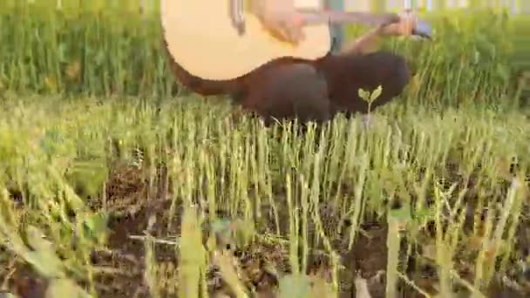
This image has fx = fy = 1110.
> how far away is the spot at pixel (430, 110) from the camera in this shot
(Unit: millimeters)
I'd say 3969mm.
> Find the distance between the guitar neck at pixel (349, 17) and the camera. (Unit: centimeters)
It's 368.1cm away.
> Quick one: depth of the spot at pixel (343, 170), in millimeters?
Its depth is about 3339mm.
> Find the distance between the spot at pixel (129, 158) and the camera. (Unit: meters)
Close to 3.489m.
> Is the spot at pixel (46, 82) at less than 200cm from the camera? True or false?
False.
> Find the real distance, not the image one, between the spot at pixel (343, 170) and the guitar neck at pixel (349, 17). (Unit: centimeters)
roughly 60.6cm
